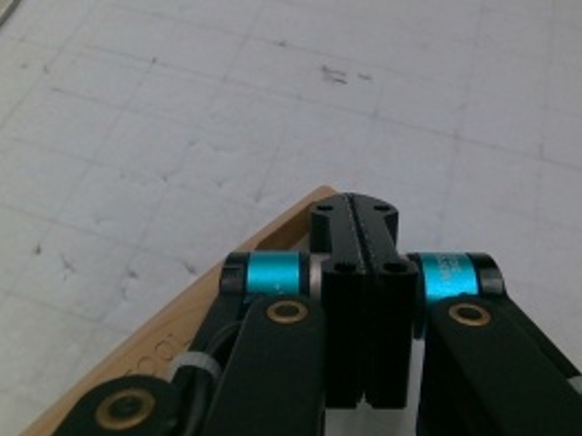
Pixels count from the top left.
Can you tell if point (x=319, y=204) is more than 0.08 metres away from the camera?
yes
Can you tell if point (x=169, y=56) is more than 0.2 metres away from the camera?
no
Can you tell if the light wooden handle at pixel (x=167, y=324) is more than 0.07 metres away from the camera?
yes
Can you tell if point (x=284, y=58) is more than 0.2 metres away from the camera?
no
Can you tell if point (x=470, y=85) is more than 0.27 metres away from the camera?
no
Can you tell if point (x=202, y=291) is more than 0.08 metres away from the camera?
yes
